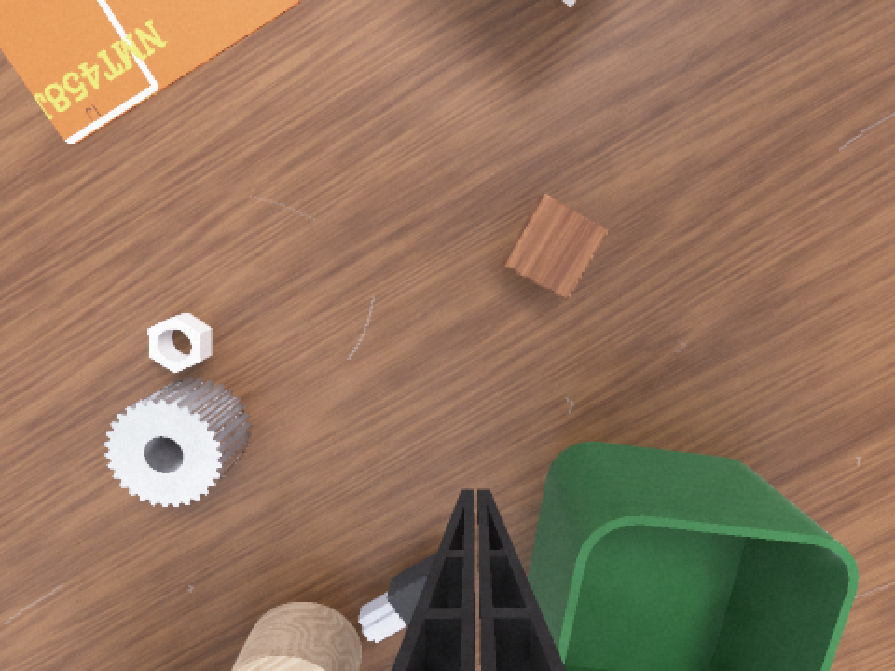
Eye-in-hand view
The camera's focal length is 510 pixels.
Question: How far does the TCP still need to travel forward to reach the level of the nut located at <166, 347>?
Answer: 57 millimeters

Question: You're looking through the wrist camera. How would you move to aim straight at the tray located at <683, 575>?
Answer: right: 78 millimeters / down: 67 millimeters

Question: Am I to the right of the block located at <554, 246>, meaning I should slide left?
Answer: no

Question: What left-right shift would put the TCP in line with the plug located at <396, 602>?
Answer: left: 27 millimeters

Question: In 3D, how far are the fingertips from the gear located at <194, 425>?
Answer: 92 millimeters

